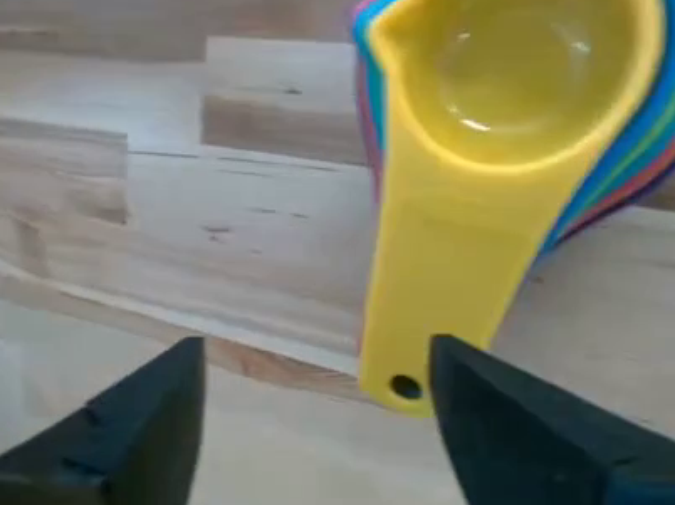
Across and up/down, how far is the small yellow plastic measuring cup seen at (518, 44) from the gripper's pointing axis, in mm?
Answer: right 47 mm and up 59 mm
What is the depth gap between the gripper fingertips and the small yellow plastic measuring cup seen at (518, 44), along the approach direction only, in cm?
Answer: ~4.1 cm
